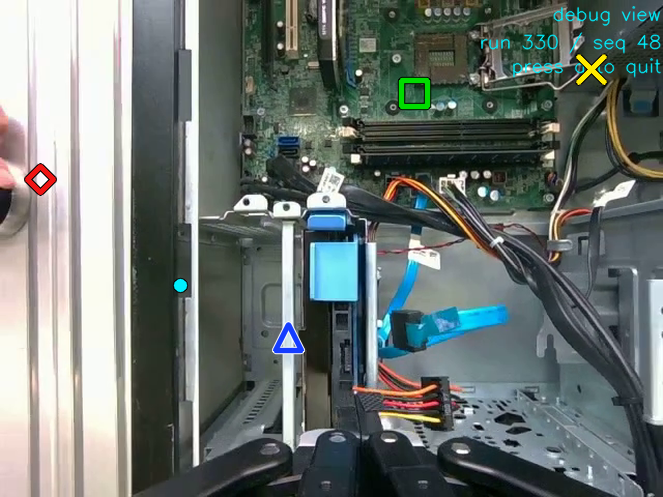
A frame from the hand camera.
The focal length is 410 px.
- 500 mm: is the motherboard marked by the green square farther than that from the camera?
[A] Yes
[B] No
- B
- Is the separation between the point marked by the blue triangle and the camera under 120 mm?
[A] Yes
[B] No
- B
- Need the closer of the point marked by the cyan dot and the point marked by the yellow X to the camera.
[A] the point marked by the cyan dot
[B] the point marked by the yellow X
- A
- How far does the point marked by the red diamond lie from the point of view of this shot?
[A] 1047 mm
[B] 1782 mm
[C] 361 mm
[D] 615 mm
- C
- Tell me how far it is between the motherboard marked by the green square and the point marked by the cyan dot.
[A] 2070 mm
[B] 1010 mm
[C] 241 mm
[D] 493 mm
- C
